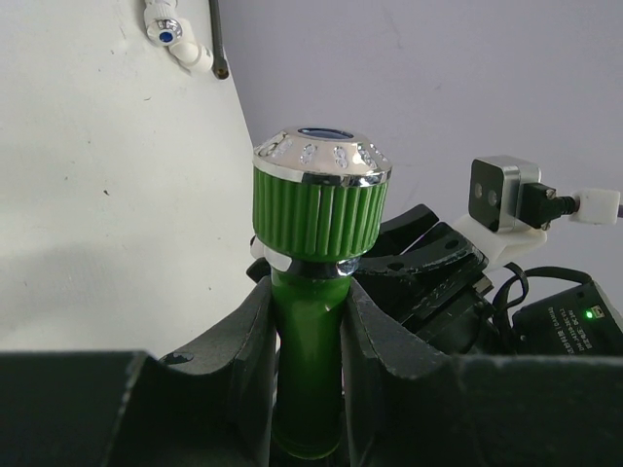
[INFO] pixel column 232, row 249 depth value (cm): 49.7
[INFO] pixel column 208, row 336 depth value (cm): 8.8
[INFO] pixel column 181, row 23 depth value (cm): 43.7
[INFO] pixel column 270, row 254 depth value (cm): 11.1
[INFO] pixel column 27, row 290 depth value (cm): 22.6
[INFO] pixel column 554, row 309 depth value (cm): 23.4
